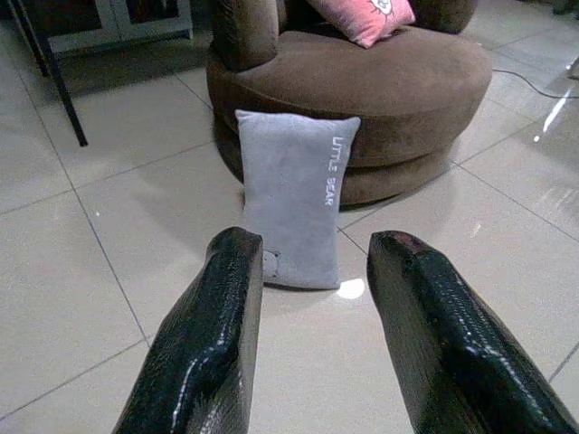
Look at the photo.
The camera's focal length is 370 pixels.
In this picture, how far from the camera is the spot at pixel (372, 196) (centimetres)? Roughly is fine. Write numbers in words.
One hundred two centimetres

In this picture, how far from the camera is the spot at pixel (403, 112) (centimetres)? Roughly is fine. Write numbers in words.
Eighty-four centimetres

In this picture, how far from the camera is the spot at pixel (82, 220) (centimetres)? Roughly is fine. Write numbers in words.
Ninety-nine centimetres

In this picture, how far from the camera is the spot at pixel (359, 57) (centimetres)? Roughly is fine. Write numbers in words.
Eighty-seven centimetres

